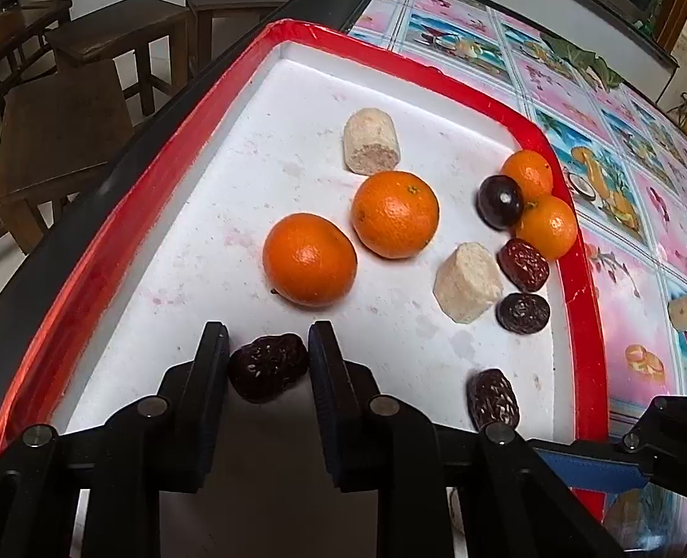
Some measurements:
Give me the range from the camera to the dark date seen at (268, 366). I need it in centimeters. 11.8 centimeters
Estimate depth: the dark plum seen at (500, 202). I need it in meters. 0.192 meters
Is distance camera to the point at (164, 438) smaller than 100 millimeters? yes
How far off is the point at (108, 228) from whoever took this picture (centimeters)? 10.4 centimeters
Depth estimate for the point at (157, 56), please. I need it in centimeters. 120.5 centimeters
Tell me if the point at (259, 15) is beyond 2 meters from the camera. no
